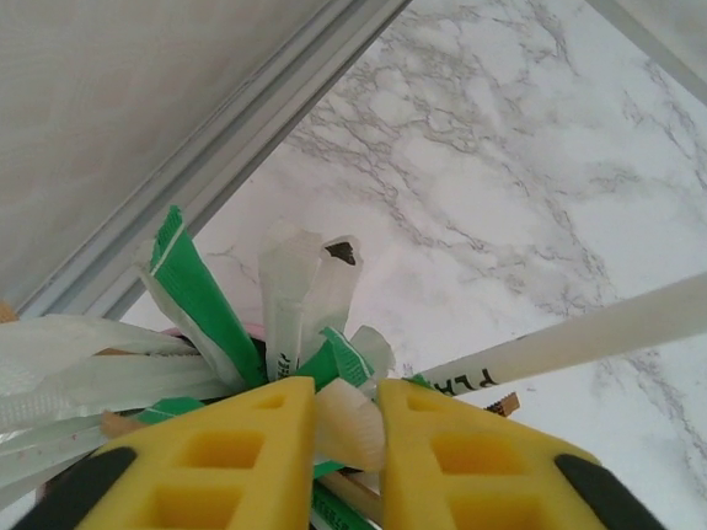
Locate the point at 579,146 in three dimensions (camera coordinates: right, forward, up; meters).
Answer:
(0.174, 0.369, 0.091)

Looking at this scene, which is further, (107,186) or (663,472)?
(663,472)

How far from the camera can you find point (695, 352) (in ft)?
1.199

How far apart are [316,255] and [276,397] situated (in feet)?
0.121

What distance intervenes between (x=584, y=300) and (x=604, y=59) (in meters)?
0.196

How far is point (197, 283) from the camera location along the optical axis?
115mm

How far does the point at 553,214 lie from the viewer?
358 mm

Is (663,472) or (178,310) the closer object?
(178,310)

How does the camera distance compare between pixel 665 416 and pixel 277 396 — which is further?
pixel 665 416

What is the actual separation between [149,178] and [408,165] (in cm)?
18.7

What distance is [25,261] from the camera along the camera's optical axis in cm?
27.8

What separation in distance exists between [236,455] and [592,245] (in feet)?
1.151

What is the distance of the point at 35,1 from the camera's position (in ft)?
0.517

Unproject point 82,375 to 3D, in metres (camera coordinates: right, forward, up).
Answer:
(-0.053, 0.093, -0.022)

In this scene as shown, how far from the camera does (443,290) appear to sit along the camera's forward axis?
336 millimetres

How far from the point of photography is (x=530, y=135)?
1.190ft

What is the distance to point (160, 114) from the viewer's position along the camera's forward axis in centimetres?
29.4
